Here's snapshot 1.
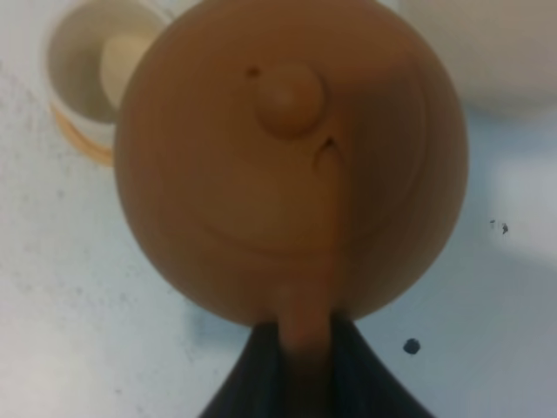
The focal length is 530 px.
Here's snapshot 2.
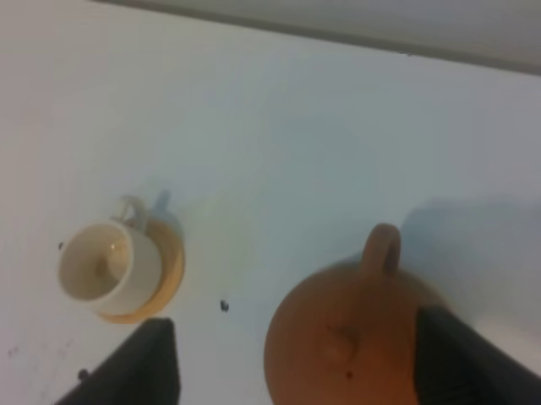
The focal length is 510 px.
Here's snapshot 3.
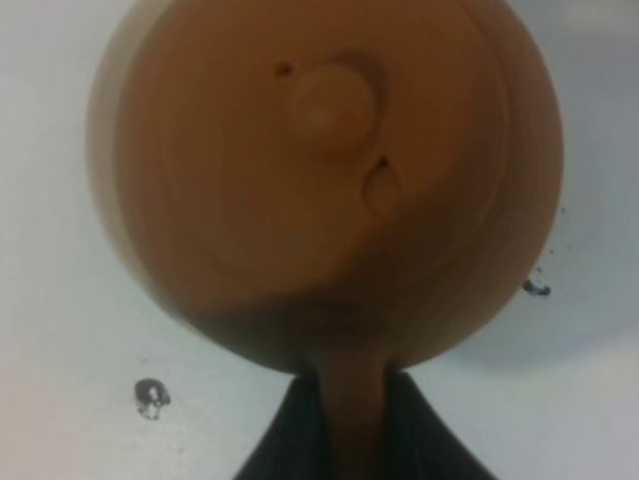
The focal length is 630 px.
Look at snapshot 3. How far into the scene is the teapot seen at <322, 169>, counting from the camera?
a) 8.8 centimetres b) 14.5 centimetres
b
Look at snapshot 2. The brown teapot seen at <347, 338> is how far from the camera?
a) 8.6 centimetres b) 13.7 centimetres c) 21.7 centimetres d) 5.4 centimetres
c
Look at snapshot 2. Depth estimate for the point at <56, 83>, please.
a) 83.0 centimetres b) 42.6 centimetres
b
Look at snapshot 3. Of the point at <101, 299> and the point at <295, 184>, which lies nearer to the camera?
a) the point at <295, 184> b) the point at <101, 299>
a
